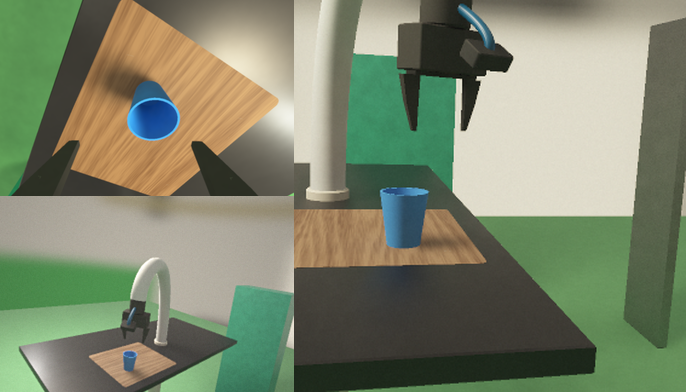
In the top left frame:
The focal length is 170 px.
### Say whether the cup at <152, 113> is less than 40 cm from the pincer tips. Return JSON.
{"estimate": true}

